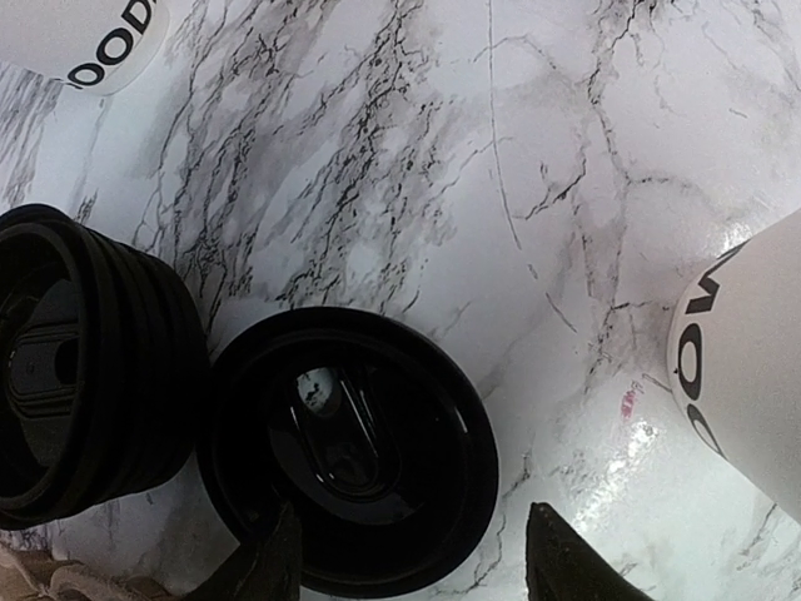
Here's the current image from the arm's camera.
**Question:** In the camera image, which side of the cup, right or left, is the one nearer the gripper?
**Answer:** Right

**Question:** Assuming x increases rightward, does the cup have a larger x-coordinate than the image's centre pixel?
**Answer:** No

